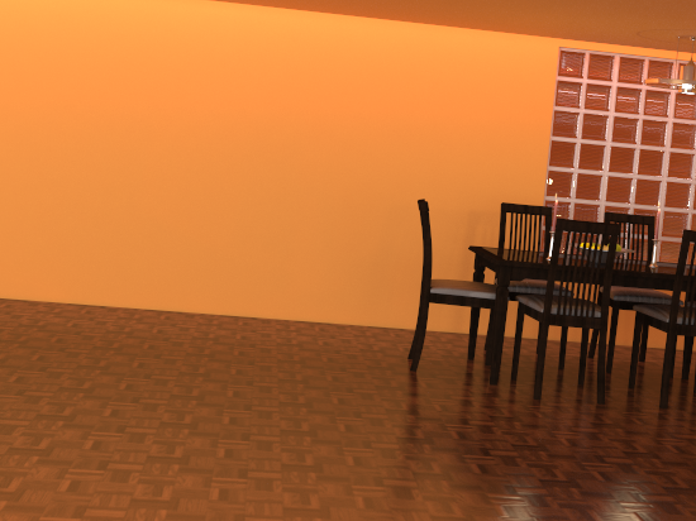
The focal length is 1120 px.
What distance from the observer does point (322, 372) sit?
5111 millimetres

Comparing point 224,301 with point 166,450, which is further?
point 224,301

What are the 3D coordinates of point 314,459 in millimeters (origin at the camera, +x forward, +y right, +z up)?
(3726, -107, -647)

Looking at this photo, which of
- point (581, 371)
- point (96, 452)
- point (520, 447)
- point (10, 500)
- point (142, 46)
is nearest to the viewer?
point (10, 500)

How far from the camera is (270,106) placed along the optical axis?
6331mm

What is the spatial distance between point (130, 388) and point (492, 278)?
2.68 m

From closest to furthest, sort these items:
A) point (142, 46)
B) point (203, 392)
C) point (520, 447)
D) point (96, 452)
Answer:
point (96, 452), point (520, 447), point (203, 392), point (142, 46)

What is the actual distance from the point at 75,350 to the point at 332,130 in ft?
6.68

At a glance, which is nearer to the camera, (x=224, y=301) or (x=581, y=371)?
(x=581, y=371)

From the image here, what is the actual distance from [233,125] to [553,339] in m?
2.24

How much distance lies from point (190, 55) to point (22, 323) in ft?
5.69

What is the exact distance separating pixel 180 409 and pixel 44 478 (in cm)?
96

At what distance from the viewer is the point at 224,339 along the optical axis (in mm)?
5703

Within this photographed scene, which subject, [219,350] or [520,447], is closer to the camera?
[520,447]

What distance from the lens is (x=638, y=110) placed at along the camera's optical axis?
256 inches

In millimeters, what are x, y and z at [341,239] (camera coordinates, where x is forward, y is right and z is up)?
(6444, -39, 122)

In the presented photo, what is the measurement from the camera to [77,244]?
6344 mm

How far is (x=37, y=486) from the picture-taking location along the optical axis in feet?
10.6

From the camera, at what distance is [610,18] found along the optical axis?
4.96 meters

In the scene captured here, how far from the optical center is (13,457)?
349 centimetres

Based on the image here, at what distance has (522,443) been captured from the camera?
4160mm

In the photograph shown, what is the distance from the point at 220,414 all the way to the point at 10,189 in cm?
268

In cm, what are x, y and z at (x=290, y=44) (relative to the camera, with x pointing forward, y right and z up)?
(630, -33, 122)
